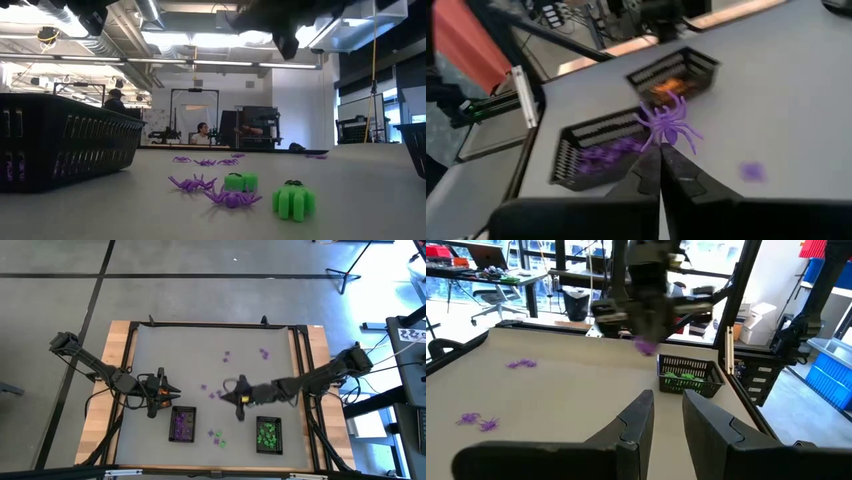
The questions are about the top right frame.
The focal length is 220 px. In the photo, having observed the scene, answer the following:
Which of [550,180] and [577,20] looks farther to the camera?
[577,20]

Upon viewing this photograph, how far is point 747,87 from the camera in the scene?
0.395m

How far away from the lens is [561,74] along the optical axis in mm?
626

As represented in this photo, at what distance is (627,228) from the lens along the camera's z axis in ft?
0.117

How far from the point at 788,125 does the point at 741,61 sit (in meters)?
0.190

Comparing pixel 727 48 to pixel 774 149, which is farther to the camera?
pixel 727 48

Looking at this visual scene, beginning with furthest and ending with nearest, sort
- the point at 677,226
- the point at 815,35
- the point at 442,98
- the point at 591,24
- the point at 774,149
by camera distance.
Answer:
the point at 591,24
the point at 442,98
the point at 815,35
the point at 774,149
the point at 677,226

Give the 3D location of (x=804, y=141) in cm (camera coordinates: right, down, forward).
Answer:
(22.9, 2.9, 29.2)

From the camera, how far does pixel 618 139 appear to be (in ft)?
1.250

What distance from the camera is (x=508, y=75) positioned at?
2.811m

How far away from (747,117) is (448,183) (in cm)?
227.8

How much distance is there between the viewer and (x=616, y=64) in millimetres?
588

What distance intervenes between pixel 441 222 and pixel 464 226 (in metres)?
0.239

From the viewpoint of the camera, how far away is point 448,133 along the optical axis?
76.16 inches

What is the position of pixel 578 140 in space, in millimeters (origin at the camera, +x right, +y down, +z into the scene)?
(-103, 35, 384)

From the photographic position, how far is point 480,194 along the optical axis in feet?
5.083

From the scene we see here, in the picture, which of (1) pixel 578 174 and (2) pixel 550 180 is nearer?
(2) pixel 550 180

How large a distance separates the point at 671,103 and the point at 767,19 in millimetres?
380

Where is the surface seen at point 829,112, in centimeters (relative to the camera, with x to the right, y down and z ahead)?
(28.1, -1.2, 31.2)

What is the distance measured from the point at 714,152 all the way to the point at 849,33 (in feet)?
1.269

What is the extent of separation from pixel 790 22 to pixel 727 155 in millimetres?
412

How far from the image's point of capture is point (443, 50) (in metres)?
2.044

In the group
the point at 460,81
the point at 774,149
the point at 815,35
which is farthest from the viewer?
the point at 460,81
